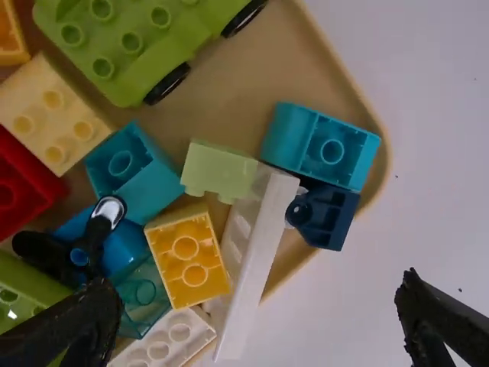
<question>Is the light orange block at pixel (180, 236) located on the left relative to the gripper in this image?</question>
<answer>Yes.</answer>
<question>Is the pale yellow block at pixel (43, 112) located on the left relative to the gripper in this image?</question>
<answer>Yes.</answer>
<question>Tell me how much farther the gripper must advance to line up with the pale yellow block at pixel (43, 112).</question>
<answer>5.8 cm.</answer>
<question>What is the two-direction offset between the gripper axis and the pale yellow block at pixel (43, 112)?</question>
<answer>9.0 cm left / 4.5 cm up.</answer>
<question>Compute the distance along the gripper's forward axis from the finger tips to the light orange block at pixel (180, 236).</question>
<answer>5.3 cm.</answer>
